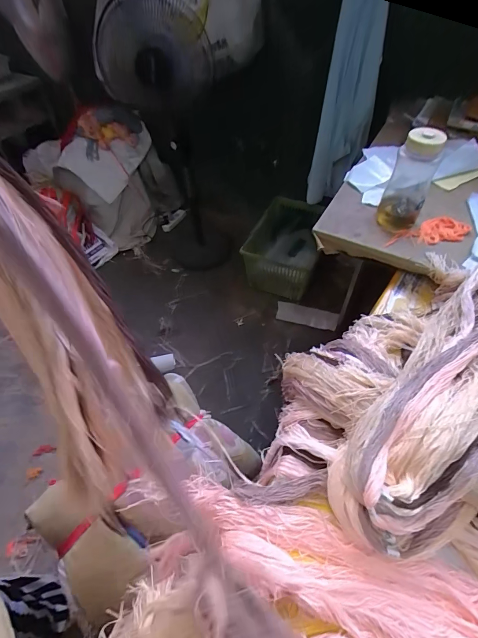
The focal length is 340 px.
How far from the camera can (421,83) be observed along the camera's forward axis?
1.12 meters

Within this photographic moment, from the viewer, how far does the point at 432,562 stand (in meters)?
0.43

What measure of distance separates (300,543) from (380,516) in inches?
4.52

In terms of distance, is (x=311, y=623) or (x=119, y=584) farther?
(x=119, y=584)

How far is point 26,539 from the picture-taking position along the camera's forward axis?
1.01m

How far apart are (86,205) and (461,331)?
170.1cm

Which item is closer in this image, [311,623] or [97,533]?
[311,623]

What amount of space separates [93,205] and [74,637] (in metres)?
1.61

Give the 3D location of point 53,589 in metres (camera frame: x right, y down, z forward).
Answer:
(-0.453, 0.660, 0.830)

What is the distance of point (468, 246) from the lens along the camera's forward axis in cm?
70.7

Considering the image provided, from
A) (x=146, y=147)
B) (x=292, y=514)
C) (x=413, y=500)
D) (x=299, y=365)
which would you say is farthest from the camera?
(x=146, y=147)

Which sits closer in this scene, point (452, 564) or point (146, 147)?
point (452, 564)

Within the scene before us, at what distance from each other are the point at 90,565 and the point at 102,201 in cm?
151.5

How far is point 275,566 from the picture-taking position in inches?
16.11

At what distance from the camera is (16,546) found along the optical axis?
100.1 cm

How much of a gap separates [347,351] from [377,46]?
3.618 ft

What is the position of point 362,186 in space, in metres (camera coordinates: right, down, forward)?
(0.314, -0.338, 0.868)

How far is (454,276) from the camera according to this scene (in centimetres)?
65.5

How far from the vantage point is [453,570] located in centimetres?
42.5

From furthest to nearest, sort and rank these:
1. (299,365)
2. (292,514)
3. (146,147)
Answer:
1. (146,147)
2. (299,365)
3. (292,514)

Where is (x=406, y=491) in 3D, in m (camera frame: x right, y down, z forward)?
(0.198, 0.204, 0.402)

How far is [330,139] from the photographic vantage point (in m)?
1.35

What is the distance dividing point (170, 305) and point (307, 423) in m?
1.06
